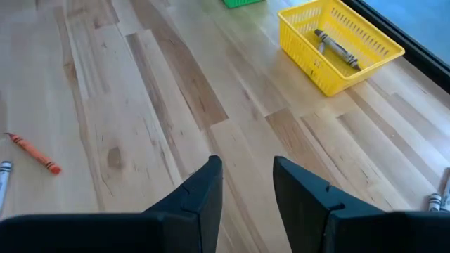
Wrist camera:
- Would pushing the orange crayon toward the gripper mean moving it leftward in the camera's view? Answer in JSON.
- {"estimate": "no"}
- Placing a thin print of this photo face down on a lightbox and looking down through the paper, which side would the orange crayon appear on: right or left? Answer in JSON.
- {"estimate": "right"}
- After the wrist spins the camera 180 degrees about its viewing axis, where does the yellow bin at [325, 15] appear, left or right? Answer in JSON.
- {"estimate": "left"}
